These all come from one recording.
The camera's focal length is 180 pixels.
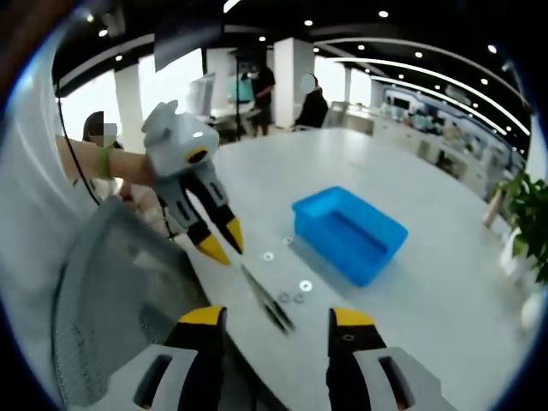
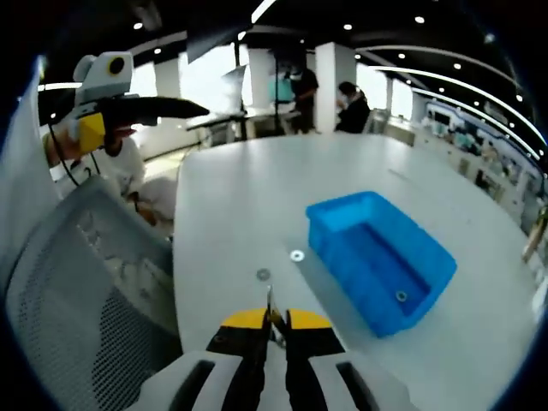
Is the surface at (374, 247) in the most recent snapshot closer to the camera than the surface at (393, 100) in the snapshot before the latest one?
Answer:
yes
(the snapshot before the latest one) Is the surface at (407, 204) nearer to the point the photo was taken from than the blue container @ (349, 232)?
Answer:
no
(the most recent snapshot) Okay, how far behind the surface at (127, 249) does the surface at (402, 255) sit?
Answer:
2.7 centimetres
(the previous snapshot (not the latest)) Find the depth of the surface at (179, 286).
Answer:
22.7 centimetres
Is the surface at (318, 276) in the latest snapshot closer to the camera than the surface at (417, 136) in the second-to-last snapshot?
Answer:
yes
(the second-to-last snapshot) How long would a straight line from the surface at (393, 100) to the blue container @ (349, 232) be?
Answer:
548.1 centimetres
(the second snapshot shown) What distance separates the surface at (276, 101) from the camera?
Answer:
156.3 centimetres
